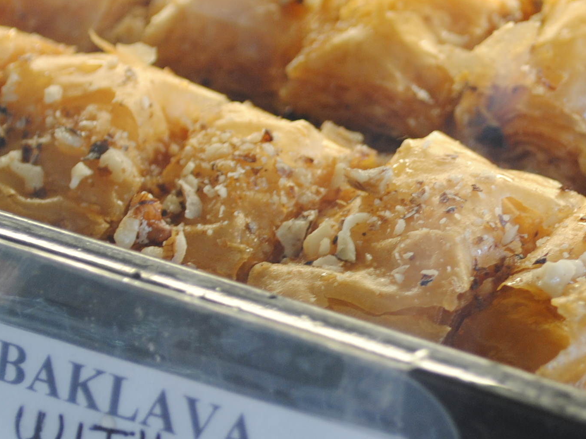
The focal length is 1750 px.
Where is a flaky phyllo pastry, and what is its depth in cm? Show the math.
Position in the image: (419, 236)
Edge pixels: (258, 286), (569, 192)
Size in pixels = sqrt((569 - 258)^2 + (286 - 192)^2) = 325 px
Actual size: about 5.4 cm
Distance = focal length * actual size / size in pixels = 1750 * 5.4 / 325 = 29.1 cm
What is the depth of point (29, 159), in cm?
31.7
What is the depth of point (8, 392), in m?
0.250
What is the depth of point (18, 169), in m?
0.314
